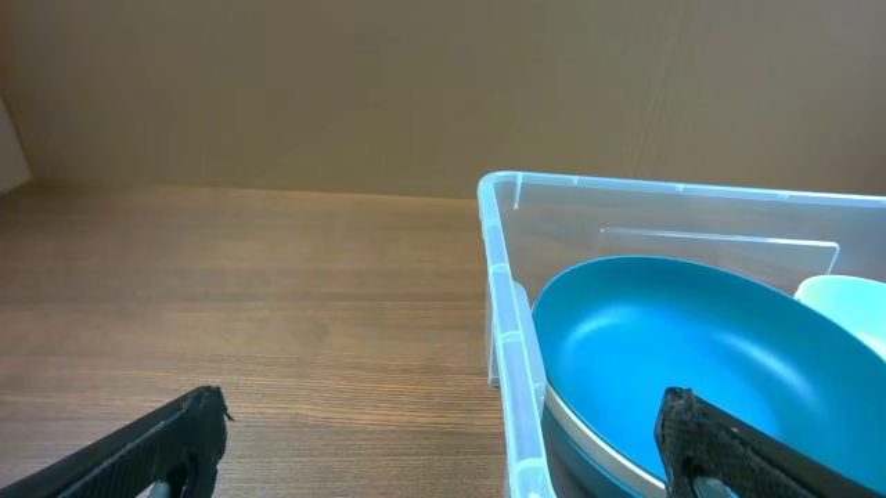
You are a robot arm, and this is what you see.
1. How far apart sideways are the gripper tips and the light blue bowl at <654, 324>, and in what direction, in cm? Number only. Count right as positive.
15.8
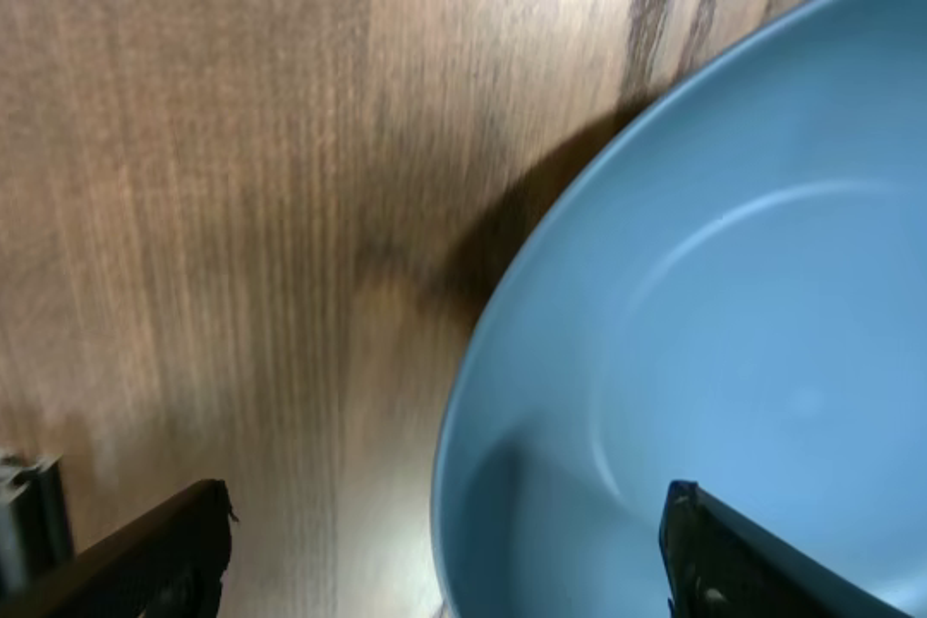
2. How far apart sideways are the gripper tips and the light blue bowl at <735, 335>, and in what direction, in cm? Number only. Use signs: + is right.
7.5
